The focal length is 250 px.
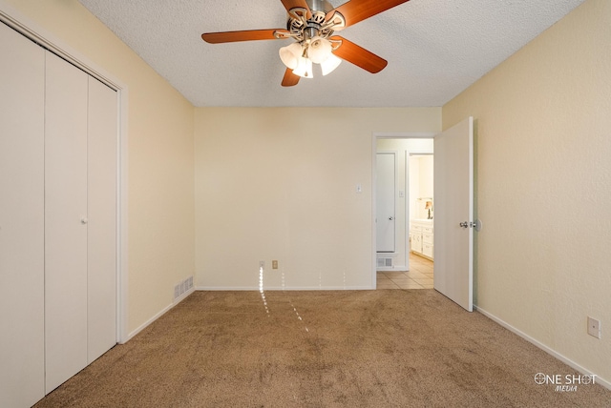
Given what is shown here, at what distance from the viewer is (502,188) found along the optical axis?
232 cm

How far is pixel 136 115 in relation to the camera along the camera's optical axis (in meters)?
2.19

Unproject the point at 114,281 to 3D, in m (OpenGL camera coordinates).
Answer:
(-1.49, -0.60, -1.96)

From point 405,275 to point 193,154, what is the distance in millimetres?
3665

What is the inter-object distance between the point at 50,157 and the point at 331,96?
2564 mm

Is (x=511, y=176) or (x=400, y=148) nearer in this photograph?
(x=511, y=176)

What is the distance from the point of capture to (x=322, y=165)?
11.0 ft

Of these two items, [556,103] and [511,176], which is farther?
[511,176]

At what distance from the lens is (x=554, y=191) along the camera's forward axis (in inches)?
72.0

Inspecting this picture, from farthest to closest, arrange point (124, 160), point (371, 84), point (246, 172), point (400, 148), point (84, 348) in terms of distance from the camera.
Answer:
1. point (400, 148)
2. point (246, 172)
3. point (371, 84)
4. point (124, 160)
5. point (84, 348)

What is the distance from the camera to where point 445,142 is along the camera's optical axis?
3.03 m

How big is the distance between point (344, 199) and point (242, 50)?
204 centimetres

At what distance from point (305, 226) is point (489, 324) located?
213cm

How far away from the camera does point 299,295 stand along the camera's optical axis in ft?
10.2

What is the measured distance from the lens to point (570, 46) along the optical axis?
5.61ft

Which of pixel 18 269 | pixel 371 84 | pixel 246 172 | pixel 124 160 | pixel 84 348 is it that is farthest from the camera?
pixel 246 172

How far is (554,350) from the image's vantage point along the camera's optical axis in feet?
6.00

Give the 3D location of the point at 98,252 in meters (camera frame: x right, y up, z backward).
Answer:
(-1.49, -0.35, -1.82)

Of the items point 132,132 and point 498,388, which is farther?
point 132,132

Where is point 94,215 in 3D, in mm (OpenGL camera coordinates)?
(-1488, -84, -1785)

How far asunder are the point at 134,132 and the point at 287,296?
91.0 inches

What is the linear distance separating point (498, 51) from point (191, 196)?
349cm

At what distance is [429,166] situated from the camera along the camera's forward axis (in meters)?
6.01
